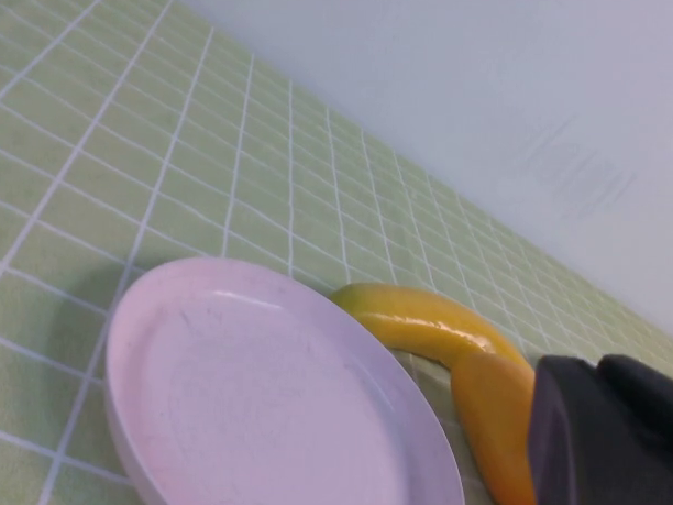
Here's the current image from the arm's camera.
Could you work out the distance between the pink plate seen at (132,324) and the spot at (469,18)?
~0.566m
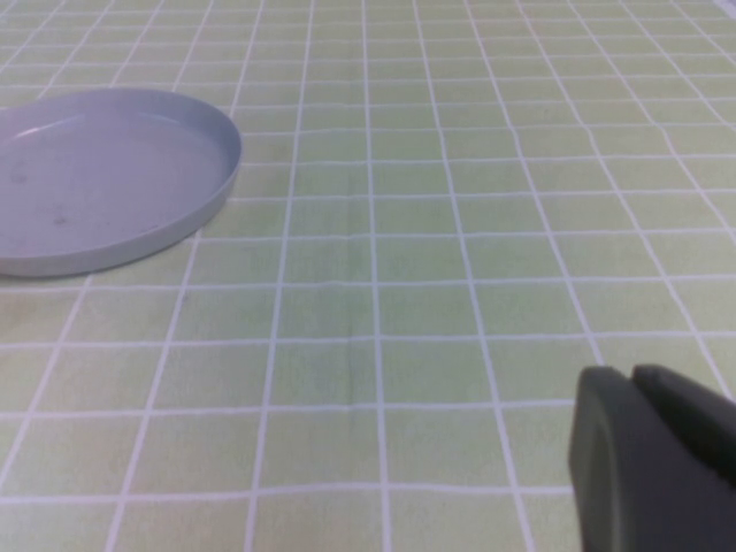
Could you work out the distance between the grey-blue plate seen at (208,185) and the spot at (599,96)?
~0.317m
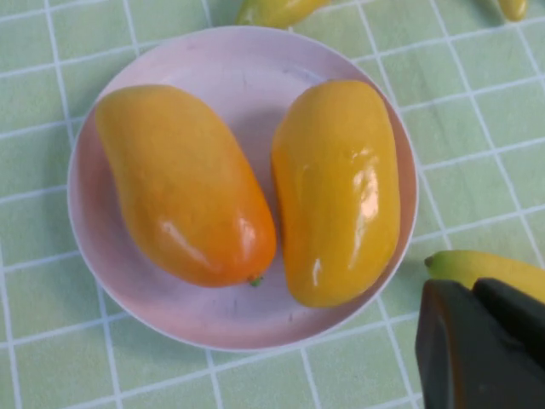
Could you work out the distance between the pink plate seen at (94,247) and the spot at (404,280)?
~0.171m
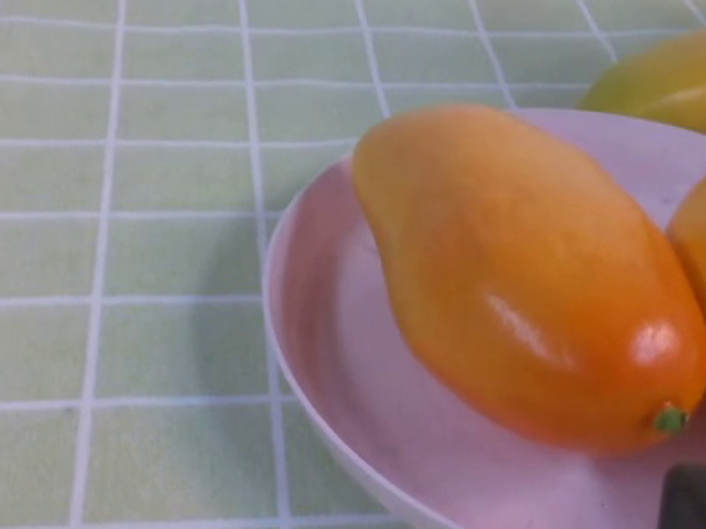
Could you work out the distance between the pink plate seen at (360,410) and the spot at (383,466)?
~0.019m
